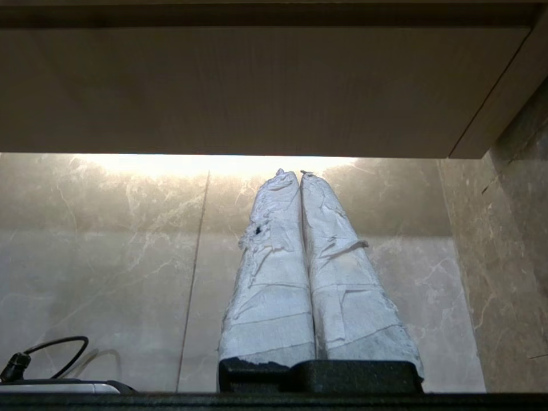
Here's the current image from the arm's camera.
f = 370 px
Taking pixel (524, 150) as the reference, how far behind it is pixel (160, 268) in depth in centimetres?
23.2

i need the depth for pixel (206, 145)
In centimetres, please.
67.6

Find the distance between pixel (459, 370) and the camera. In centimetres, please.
70.7

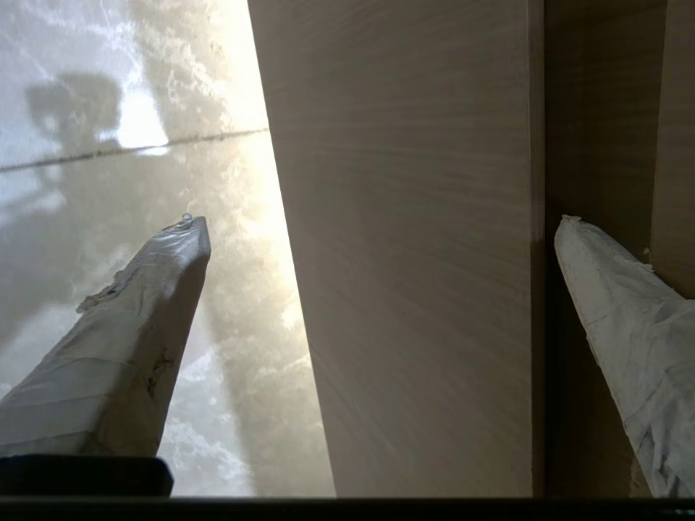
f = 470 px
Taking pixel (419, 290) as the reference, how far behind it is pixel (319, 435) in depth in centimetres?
50.0

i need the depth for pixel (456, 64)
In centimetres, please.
13.8

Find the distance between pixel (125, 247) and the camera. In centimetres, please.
53.4

